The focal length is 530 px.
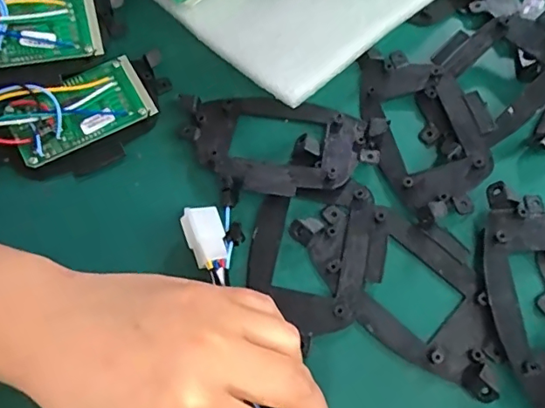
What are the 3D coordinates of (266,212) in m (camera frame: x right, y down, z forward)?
(-0.003, 0.005, 0.297)

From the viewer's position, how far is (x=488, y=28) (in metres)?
0.34

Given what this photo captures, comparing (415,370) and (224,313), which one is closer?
(224,313)

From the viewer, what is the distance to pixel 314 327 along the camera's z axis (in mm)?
270

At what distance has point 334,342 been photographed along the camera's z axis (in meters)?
0.27

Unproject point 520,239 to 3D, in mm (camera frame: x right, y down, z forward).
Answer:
(135, 19, 287)

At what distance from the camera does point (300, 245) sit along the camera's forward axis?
0.953 ft

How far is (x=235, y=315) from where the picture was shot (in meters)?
0.22

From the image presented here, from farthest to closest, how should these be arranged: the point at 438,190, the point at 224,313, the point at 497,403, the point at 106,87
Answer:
the point at 106,87
the point at 438,190
the point at 497,403
the point at 224,313

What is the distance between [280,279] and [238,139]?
0.09 metres

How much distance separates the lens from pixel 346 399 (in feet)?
0.85

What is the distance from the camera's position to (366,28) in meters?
0.33

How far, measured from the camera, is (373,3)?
0.33m

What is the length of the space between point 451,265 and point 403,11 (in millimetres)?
162

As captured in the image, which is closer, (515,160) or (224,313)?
(224,313)

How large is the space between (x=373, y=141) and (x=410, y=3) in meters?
0.10

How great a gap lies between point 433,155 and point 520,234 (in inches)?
2.62

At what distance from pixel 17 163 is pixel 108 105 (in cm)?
6.3

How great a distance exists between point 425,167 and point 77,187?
0.672 feet

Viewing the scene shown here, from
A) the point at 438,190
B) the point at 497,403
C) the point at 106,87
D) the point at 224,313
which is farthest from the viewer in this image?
the point at 106,87

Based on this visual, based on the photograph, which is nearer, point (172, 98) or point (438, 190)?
point (438, 190)

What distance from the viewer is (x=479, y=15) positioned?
36.2 centimetres

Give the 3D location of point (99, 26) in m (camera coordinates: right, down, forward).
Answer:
(-0.111, -0.114, 0.336)
